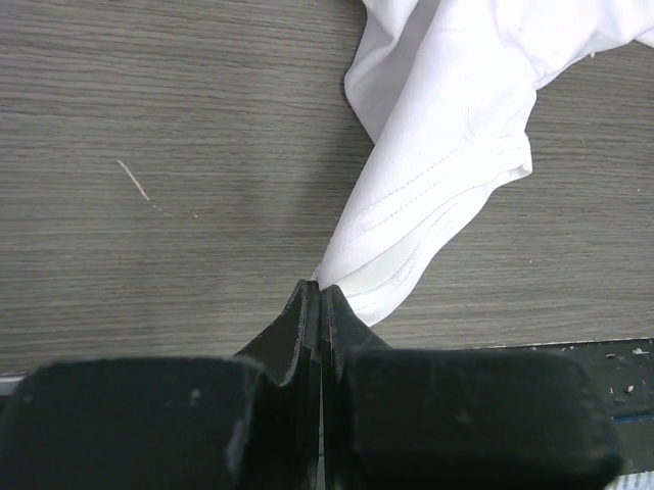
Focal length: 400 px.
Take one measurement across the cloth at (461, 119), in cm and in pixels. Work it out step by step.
Actual span ≈ 12.3 cm
Edges: (366, 26), (521, 177)
Span in the image = √((521 − 366)² + (177 − 26)²) = 216 px
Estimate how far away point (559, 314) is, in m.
0.269
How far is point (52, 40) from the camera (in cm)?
18.4
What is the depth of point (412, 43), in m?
0.199
